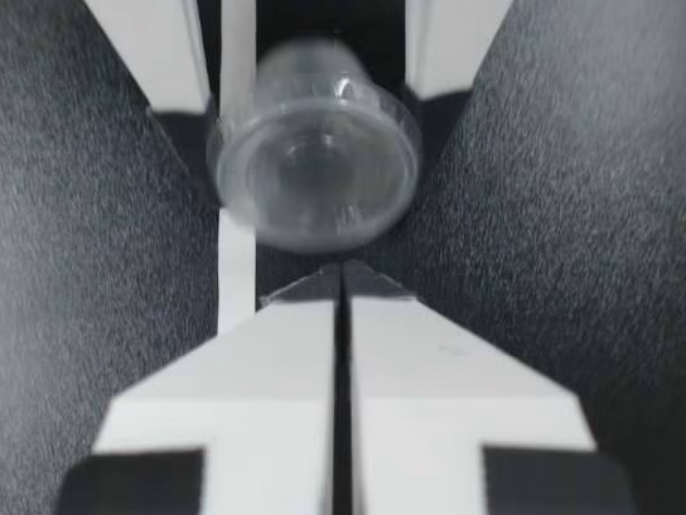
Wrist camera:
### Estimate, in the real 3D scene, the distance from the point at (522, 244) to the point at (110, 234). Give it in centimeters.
9.4

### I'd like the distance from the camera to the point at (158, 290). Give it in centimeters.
17.9

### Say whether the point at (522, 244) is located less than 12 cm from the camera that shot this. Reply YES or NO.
NO

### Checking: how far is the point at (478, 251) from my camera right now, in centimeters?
18.4

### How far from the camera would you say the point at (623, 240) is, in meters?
0.186

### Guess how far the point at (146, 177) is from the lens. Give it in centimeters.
18.5

